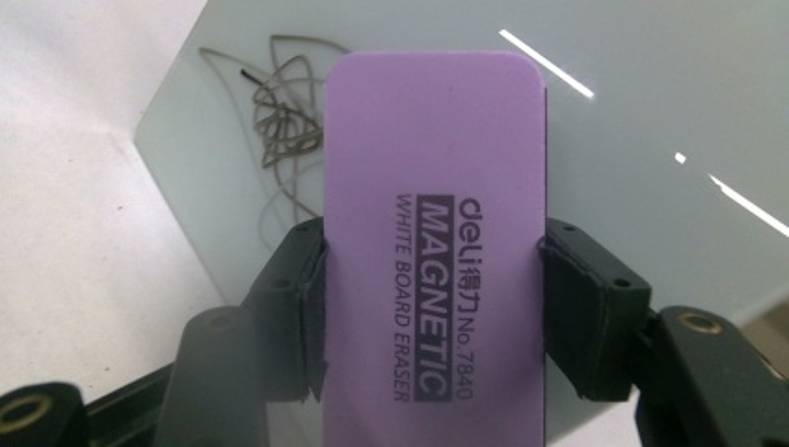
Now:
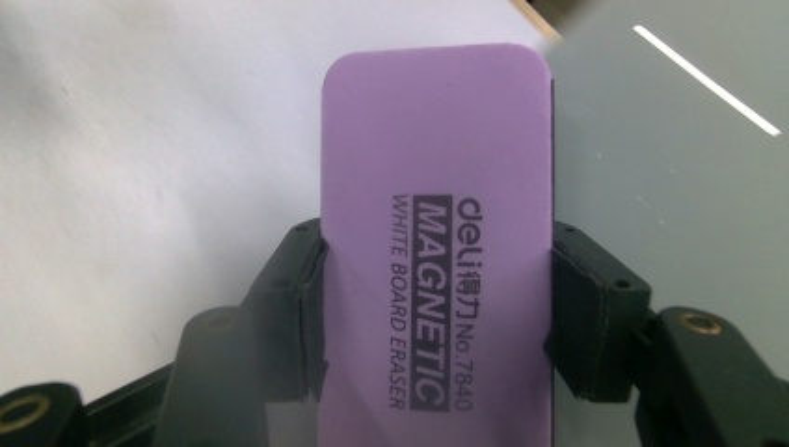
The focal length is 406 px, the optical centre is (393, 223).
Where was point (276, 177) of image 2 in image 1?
[90, 86]
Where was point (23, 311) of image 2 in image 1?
out of view
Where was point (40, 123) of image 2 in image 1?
out of view
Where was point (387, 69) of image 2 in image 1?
moved
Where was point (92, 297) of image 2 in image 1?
out of view
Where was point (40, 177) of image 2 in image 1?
out of view
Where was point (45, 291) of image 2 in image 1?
out of view
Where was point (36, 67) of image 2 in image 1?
out of view
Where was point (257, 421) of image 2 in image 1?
on the gripper
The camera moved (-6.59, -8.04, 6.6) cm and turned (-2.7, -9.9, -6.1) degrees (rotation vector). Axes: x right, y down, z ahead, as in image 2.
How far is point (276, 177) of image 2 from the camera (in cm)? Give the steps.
Match in image 1: (90, 86)
Lens distortion: small
Corrected for the turn = (90, 86) rotated by (2.7, 9.9, 6.1) degrees = (199, 54)
Parallax in y = 54 − 177 = -123 px
Pixels from centre = 54 − 223 = -169 px
Depth = (focal length × move down − pixels from centre × move ahead) ÷ parallax = (406 × (-8.04) − (-169) × 6.6) ÷ (-123) = (-3264.24 − (-1115.4)) ÷ (-123) = -2148.84 ÷ (-123) = 17.5 cm
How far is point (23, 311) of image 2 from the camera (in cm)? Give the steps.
Match in image 1: out of view, so can't triangulate
Depth ≈ 11.3 cm
